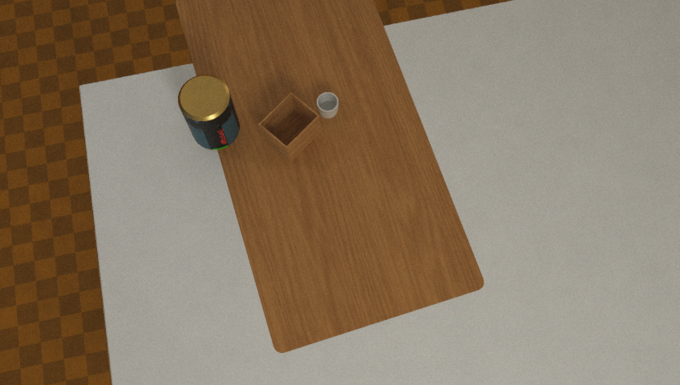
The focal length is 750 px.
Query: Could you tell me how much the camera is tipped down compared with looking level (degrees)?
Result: roughly 70 degrees
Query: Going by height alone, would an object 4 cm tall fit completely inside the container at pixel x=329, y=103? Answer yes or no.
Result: no
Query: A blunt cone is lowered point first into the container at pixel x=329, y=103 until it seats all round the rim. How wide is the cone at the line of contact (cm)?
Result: roughly 3 cm
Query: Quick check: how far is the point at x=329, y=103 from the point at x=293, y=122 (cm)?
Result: roughly 6 cm
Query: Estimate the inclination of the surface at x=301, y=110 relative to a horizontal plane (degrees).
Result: roughly 89 degrees
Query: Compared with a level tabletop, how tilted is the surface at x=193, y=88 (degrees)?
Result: roughly 0 degrees
